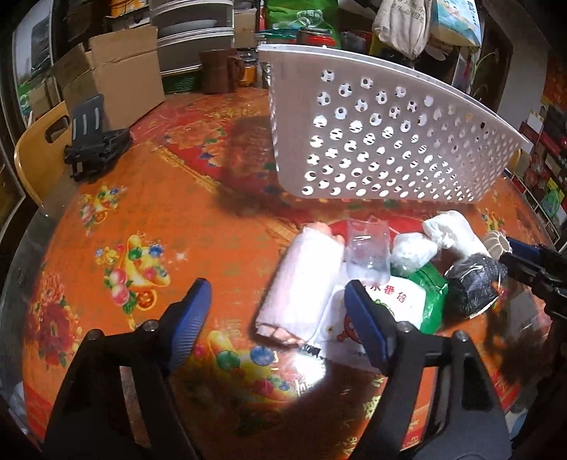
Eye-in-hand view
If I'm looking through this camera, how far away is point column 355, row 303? 3.9 inches
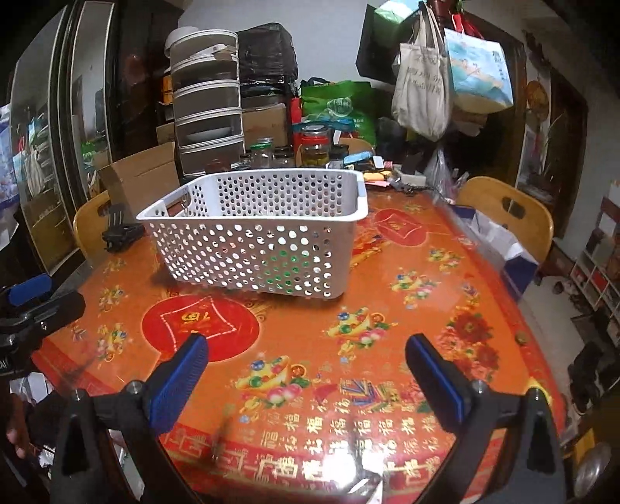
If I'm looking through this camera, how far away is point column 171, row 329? 10.6 inches
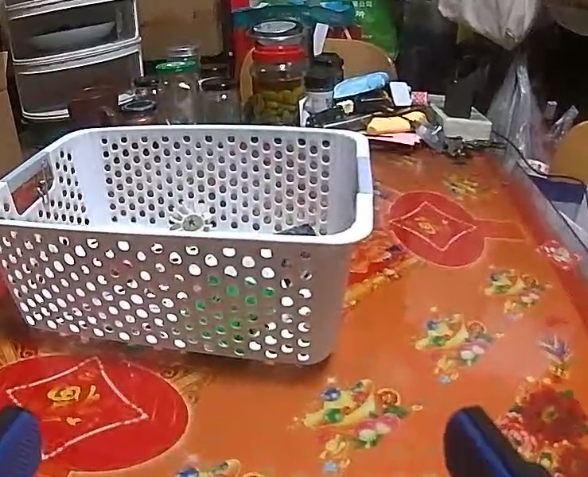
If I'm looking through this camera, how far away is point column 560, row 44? 37.2 inches
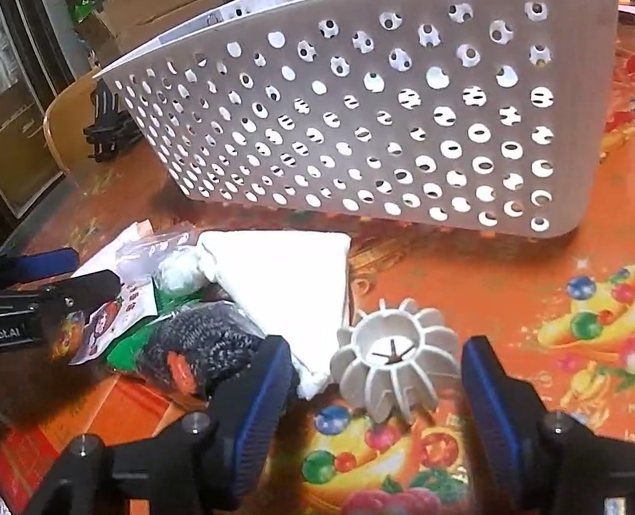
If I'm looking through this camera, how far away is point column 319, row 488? 5.0 inches
